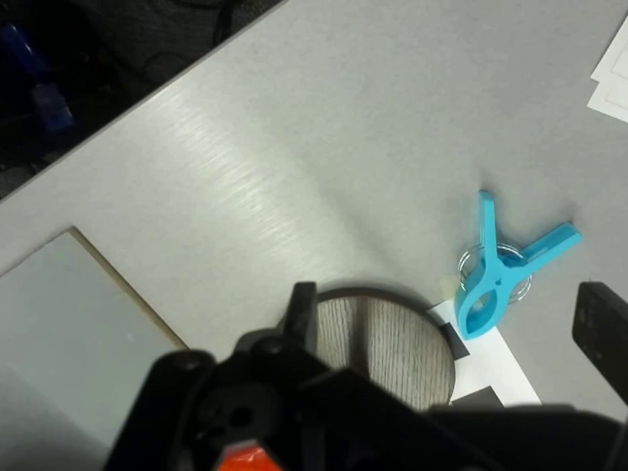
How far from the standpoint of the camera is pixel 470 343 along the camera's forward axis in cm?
40.6

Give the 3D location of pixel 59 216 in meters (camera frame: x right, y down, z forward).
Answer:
(-0.205, -0.015, 0.406)

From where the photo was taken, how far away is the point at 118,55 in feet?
3.608

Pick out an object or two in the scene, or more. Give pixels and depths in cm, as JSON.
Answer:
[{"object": "peg", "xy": [498, 281], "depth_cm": 36.0}, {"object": "grey board", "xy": [40, 353], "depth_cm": 46.4}]

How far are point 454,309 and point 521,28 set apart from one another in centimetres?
21.6

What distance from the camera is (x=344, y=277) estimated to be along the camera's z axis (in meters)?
0.394

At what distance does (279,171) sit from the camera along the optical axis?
36.4cm

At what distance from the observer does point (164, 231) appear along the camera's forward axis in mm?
398

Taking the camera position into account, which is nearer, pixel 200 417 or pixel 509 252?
pixel 200 417

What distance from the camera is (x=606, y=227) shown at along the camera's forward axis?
0.351 meters

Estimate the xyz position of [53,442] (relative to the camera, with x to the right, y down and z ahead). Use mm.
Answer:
(-264, 211, 511)

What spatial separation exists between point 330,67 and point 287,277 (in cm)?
16.9

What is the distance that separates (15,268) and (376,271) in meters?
0.306

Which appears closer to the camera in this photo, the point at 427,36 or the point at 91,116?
the point at 427,36

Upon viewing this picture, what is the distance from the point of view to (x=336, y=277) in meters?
0.395

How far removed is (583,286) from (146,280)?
35.5cm

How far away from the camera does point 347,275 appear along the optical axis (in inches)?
15.47

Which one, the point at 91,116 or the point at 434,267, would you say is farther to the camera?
the point at 91,116
